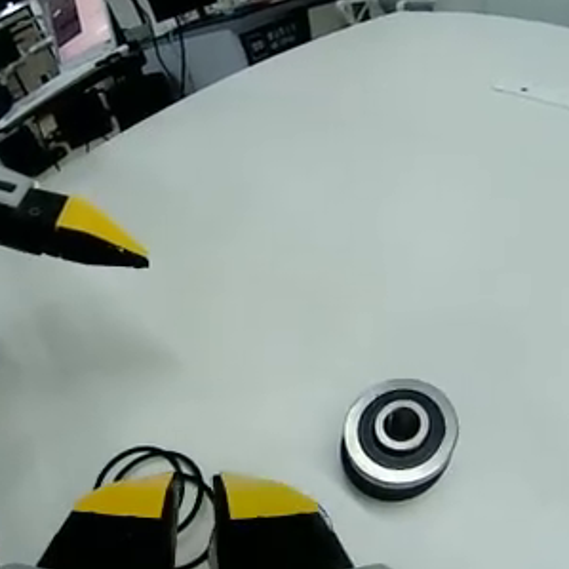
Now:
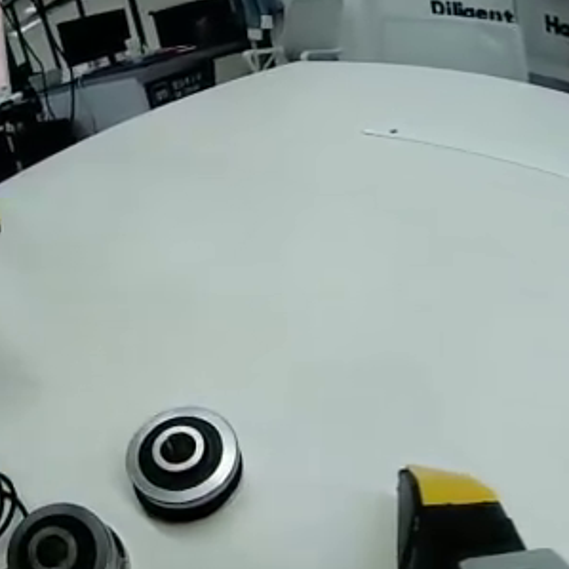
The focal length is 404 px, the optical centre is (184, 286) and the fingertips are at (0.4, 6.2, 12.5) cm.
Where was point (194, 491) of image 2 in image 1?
[414, 471]
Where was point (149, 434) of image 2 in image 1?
[368, 407]
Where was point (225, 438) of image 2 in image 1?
[447, 416]
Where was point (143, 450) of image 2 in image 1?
[363, 423]
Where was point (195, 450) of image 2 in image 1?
[419, 427]
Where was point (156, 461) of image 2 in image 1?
[379, 437]
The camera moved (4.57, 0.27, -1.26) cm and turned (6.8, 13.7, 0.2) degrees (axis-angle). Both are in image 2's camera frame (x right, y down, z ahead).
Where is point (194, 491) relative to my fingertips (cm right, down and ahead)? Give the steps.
In image 1: (414, 471)
Lens distortion: too large to triangulate
Depth ≈ 12.2 cm
Right of the camera ≈ 0.3 cm
Down from the camera ≈ 6.8 cm
From the fingertips = (right, down, depth) - fingertips = (0.3, 6.8, 12.2) - (0.4, 6.2, 12.5) = (-0.1, 0.6, -0.3) cm
Is that point where the fingertips would close? yes
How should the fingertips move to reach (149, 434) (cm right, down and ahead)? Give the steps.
In image 1: (368, 407)
Lens distortion: too large to triangulate
Depth ≈ 14.3 cm
Right of the camera ≈ -1.3 cm
Down from the camera ≈ 5.5 cm
From the fingertips = (right, down, depth) - fingertips = (-1.3, 5.5, 14.3) - (0.4, 6.2, 12.5) = (-1.7, -0.7, 1.8) cm
Is that point where the fingertips would close? no
